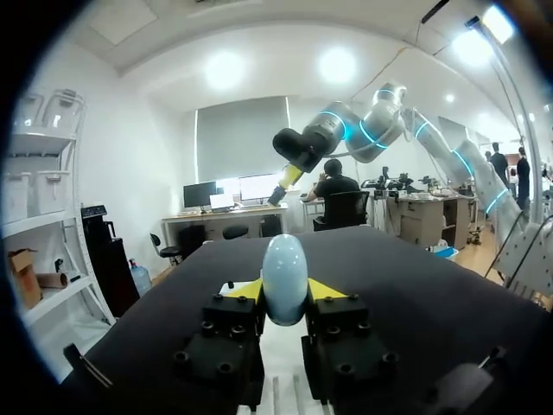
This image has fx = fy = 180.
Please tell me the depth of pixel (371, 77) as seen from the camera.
191.4 cm
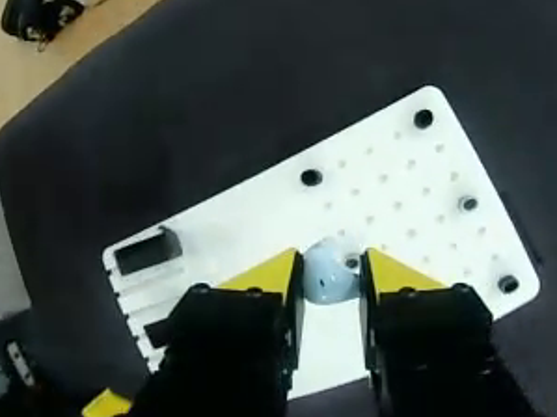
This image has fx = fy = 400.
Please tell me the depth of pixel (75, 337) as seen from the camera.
34.6 cm
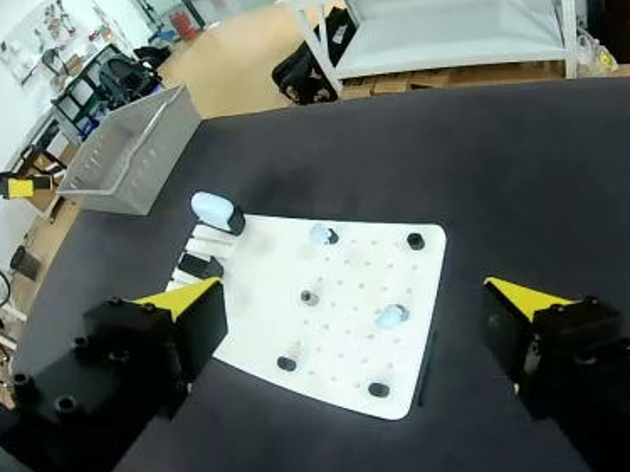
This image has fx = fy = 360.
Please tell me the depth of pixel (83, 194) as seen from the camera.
54.6 cm
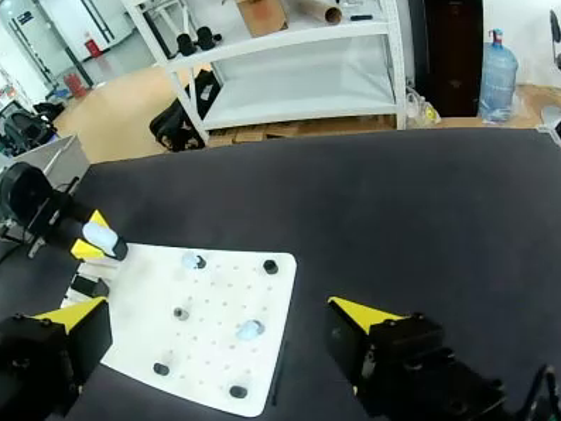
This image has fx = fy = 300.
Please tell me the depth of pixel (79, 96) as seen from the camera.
355.7 cm
